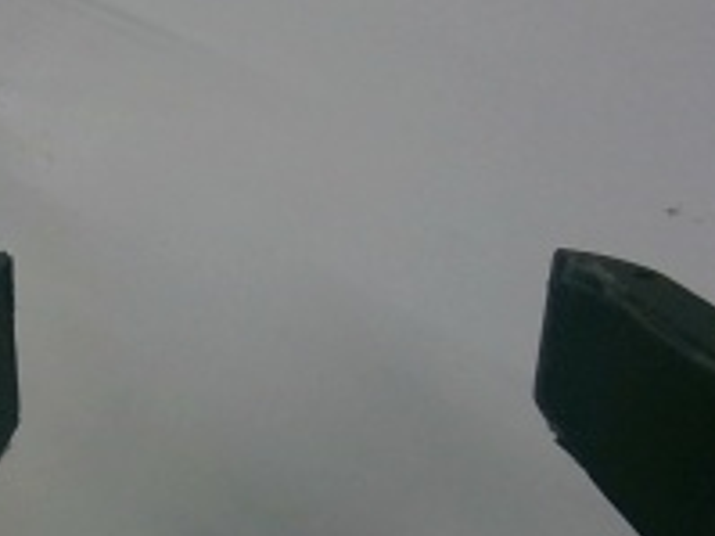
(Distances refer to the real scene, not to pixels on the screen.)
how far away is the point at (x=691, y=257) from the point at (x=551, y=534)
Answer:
8.3 centimetres
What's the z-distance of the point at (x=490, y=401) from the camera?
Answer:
17.5 centimetres
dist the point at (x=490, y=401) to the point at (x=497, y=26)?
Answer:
12.6 centimetres
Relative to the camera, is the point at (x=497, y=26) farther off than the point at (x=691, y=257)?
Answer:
Yes
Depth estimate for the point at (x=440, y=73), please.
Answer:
23.2 centimetres
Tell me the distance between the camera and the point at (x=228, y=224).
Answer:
18.9 centimetres
